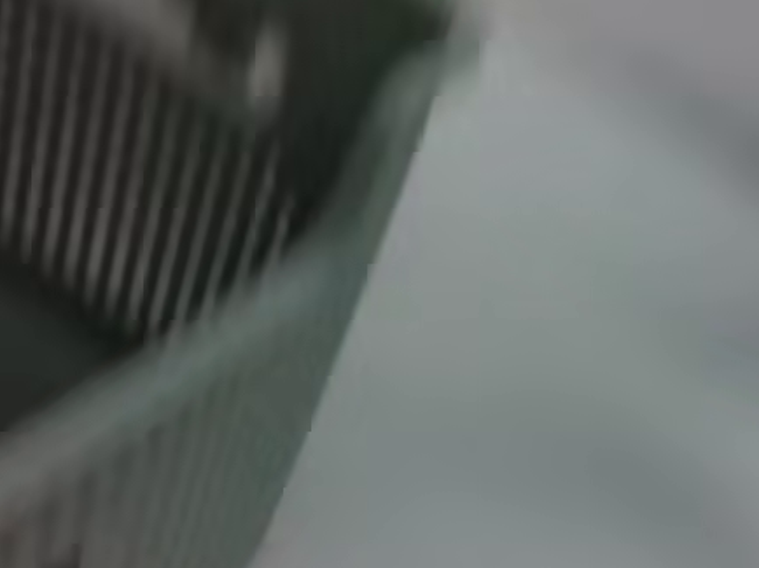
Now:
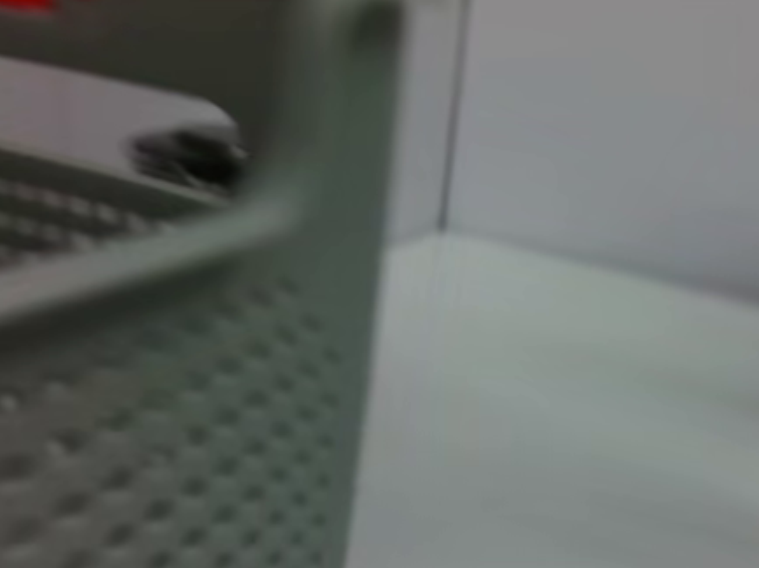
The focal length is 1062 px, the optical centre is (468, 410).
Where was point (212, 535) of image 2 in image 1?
[232, 428]
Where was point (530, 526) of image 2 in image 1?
[469, 347]
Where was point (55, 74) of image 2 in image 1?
out of view
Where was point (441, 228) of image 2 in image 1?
out of view
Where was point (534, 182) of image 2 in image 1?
out of view
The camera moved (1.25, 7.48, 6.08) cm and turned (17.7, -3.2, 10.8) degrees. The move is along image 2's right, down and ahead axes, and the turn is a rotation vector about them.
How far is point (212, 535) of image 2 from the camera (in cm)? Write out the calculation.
Same point in image 1: (232, 428)
Lens distortion: small
Corrected for the turn = (232, 428) rotated by (-17.7, 3.2, -10.8) degrees = (321, 807)
Parallax in y = 807 - 535 = 272 px
Pixels from centre = 807 - 410 = 397 px
Depth = (focal length * move down - pixels from centre * move ahead) / parallax = (1062 * 7.48 - 397 * 6.08) / 272 = (7943.76 - 2413.76) / 272 = 5530 / 272 = 20.3 cm
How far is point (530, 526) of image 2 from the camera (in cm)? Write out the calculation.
Same point in image 1: (469, 347)
Lens distortion: small
Corrected for the turn = (469, 347) rotated by (-17.7, 3.2, -10.8) degrees = (549, 674)
Parallax in y = 674 - 526 = 148 px
Pixels from centre = 674 - 410 = 264 px
Depth = (focal length * move down - pixels from centre * move ahead) / parallax = (1062 * 7.48 - 264 * 6.08) / 148 = (7943.76 - 1605.12) / 148 = 6338.64 / 148 = 42.8 cm
